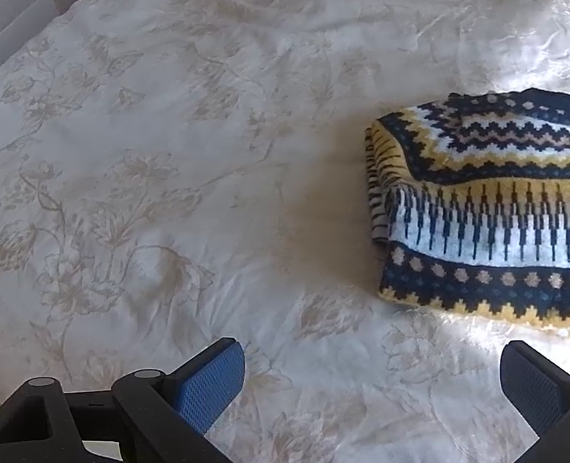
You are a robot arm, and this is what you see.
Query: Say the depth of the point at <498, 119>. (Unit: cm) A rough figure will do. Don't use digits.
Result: forty-three centimetres
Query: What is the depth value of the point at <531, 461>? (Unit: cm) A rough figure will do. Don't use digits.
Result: six centimetres
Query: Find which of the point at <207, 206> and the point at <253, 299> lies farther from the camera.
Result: the point at <207, 206>
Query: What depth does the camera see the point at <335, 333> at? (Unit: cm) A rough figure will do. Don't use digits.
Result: thirty-six centimetres
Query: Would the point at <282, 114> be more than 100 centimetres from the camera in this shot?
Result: no
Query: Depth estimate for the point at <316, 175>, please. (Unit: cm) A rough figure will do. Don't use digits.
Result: forty-seven centimetres
